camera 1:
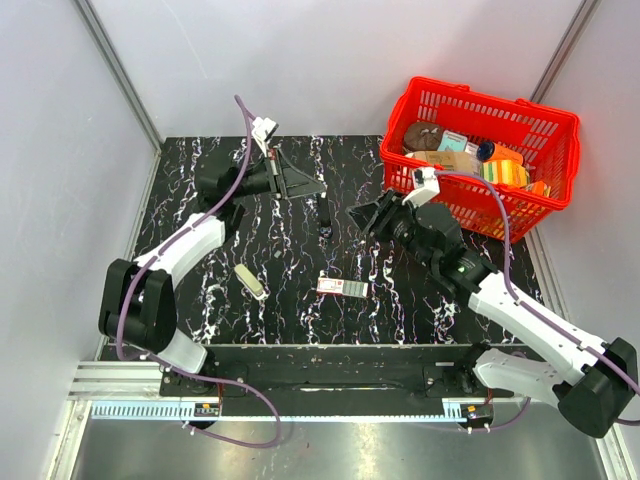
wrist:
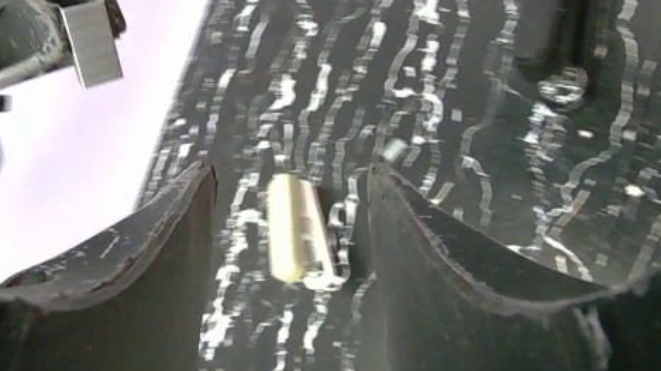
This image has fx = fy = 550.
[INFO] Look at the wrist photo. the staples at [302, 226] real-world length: 3.9 inches
